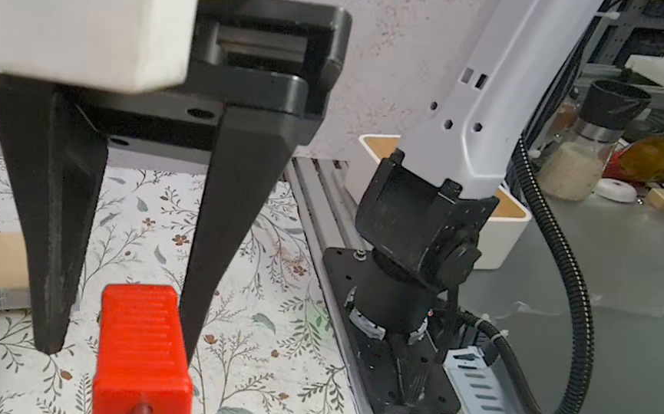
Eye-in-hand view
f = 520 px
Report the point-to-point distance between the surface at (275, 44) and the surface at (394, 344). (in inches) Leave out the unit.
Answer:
14.5
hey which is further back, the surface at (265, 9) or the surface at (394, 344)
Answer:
surface at (394, 344)
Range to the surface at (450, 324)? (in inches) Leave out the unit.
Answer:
19.7
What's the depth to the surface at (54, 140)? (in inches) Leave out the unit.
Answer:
5.2
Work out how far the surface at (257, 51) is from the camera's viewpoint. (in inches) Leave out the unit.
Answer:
5.8
